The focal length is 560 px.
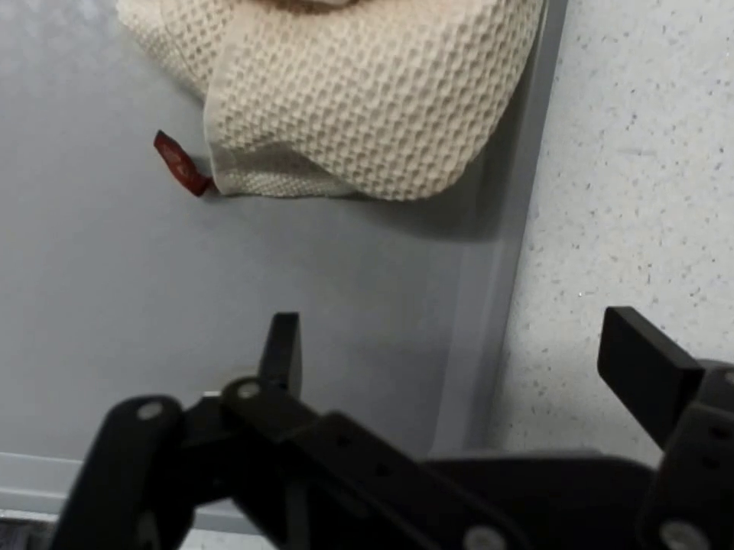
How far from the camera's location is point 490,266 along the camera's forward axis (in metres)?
0.262

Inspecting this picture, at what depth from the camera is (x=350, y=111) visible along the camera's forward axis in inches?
7.23

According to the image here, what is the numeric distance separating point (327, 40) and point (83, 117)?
0.134 m

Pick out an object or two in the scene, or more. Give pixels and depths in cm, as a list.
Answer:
- grey rectangular plastic tray (43,306): 26.4 cm
- crumpled cream waffle-weave cloth (371,106): 18.1 cm

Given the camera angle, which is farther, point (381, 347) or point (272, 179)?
point (381, 347)

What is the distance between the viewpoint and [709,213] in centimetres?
27.7

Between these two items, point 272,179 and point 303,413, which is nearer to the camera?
point 303,413

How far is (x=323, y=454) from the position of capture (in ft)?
0.286

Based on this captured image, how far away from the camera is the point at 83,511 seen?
0.263 feet

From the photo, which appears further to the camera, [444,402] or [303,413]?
[444,402]

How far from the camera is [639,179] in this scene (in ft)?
0.892

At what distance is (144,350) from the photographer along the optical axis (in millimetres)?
271

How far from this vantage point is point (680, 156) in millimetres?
271

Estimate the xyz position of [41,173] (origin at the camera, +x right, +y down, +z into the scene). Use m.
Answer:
(-0.151, -0.047, 0.253)

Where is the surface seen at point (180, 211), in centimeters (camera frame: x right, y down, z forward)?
(-8.8, -3.0, 26.0)

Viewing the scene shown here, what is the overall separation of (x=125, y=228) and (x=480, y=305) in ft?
0.565

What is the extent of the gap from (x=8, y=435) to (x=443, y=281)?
23.1cm

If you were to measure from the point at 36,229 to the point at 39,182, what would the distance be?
0.022 meters
